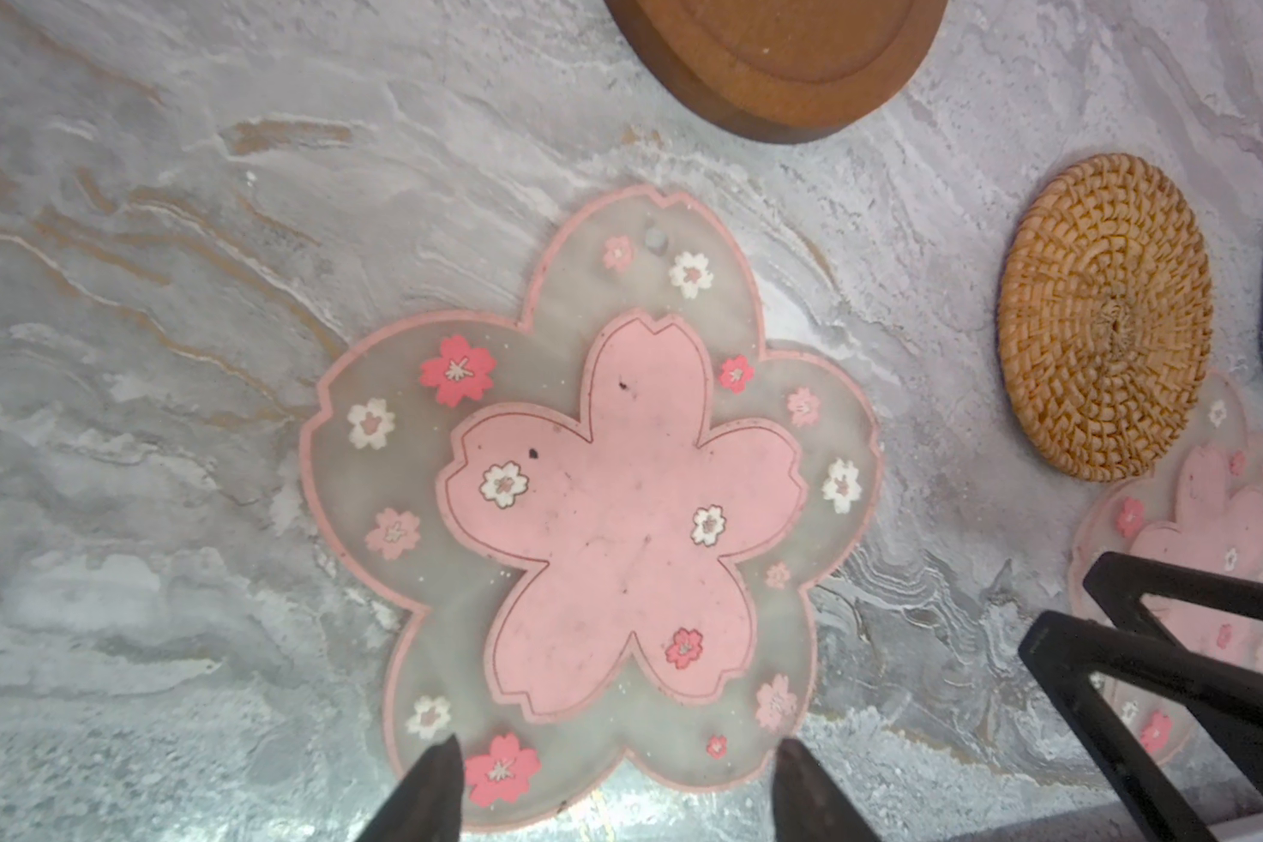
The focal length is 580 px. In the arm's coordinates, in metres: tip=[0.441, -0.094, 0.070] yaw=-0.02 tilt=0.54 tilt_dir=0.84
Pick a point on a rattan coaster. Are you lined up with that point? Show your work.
Rattan coaster: pixel (1107, 288)
Where the gripper would land: (542, 644)
Offset right in the image ~ 0.202 m
Offset up in the image ~ 0.093 m
Image right, in the arm's axes = (cos(yaw), sin(yaw)) = (cos(-0.02), sin(-0.02)) = (1.000, -0.020)
Image up, in the arm's axes = (-sin(yaw), cos(yaw)) = (0.020, 1.000)
Move = offset right * image right + offset up * image up = 0.202 * (1.000, -0.020) + 0.093 * (0.020, 1.000) = (0.204, 0.089) m
Target = tip + move = (0.441, -0.094) + (0.204, 0.089) = (0.645, -0.005) m
Length of the move = sqrt(0.204**2 + 0.089**2) = 0.223 m
Lined up (within 0.02 m)? 0.223 >= 0.02, so no
